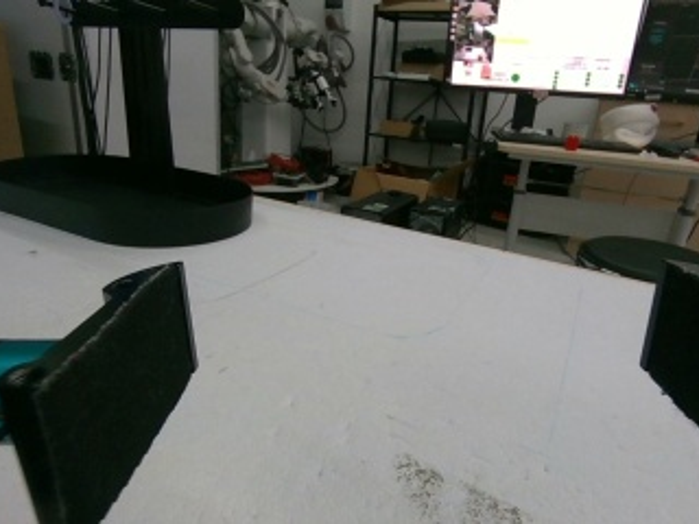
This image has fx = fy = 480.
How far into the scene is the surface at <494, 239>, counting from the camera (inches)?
104.5 inches
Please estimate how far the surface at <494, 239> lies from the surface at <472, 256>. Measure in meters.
2.360 meters
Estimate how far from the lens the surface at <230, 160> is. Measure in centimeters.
309.4 centimeters
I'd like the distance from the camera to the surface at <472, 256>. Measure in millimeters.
408 millimeters
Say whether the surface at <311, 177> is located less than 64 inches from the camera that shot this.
No
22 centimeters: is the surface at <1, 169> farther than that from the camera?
Yes
